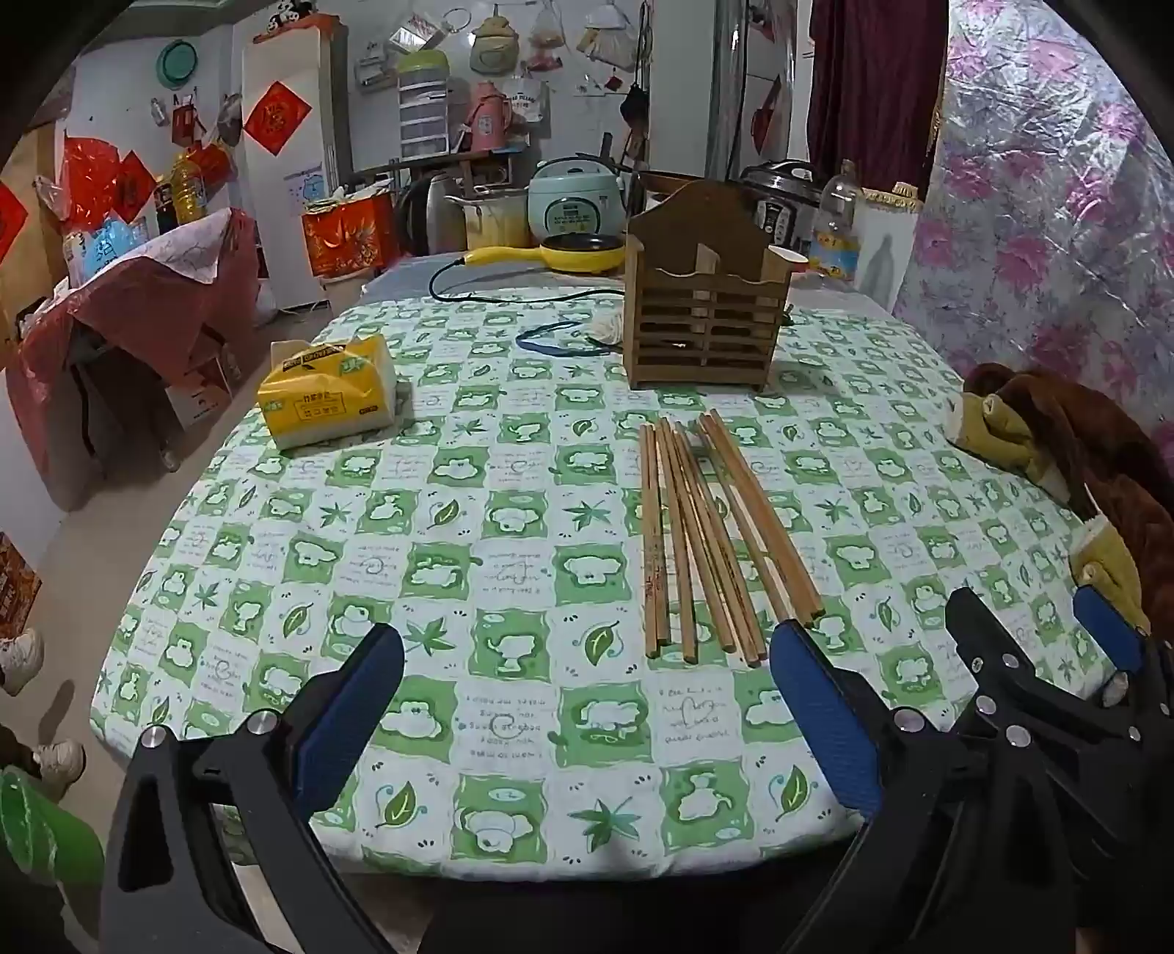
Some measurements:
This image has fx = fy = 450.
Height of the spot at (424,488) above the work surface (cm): 0.0
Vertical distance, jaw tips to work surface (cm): 10.2
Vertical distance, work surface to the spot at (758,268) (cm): 11.1
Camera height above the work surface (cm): 21.9
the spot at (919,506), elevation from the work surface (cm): 0.0
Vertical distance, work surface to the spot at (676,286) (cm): 10.0
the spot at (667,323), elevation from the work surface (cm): 6.5
